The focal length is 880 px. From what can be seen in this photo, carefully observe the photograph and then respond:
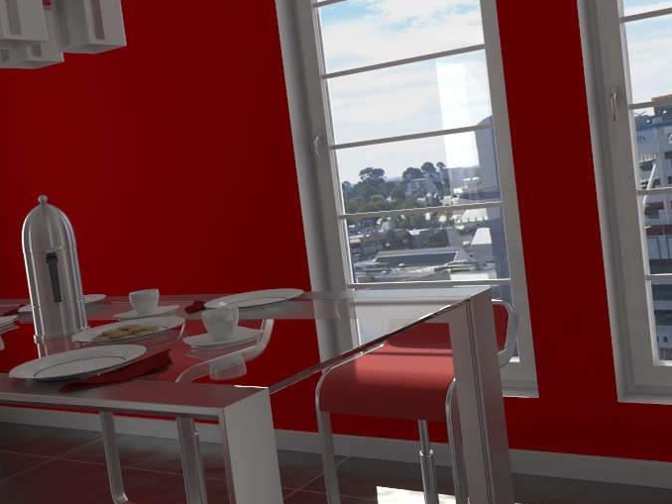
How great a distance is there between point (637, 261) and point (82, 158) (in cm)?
283

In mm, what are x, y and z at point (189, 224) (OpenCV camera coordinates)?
(-701, -134, 4221)

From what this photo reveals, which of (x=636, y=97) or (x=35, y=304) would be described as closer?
(x=35, y=304)

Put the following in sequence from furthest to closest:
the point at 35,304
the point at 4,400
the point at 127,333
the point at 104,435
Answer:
the point at 104,435 → the point at 35,304 → the point at 127,333 → the point at 4,400

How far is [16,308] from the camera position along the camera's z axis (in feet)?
7.69

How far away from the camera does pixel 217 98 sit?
4008mm

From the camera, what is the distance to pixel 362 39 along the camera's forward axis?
369 centimetres

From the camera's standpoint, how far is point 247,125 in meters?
3.94

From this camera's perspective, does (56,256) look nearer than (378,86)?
Yes

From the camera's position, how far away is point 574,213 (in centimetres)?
317

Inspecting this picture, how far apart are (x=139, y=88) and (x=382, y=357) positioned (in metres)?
2.43

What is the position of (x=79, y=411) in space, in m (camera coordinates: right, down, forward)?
(-1.41, 0.88, 4.88)

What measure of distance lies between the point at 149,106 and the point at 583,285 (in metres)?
2.25

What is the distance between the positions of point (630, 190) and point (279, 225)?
153cm

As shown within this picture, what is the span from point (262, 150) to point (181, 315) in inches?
84.1

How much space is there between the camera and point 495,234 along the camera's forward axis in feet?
11.4

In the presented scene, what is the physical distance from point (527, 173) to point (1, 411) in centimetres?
358

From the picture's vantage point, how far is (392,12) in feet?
11.8

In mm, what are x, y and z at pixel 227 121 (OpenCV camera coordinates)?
(-495, -598, 3999)

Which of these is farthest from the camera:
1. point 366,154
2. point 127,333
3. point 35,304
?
point 366,154

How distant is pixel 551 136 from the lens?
10.4 ft

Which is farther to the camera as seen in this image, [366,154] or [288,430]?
[288,430]

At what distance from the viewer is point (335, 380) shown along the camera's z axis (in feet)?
7.50
